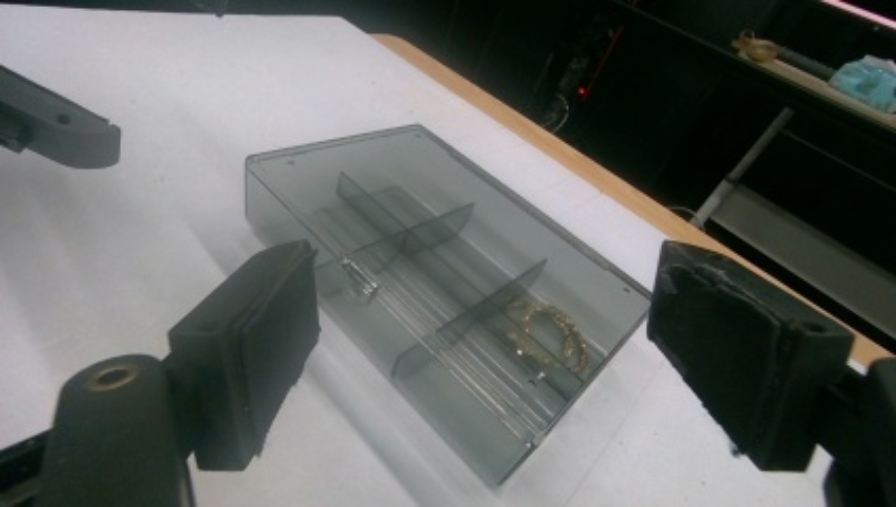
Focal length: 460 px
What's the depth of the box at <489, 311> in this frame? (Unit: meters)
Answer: 0.245 m.
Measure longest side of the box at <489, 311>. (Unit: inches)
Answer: 7.6 in.
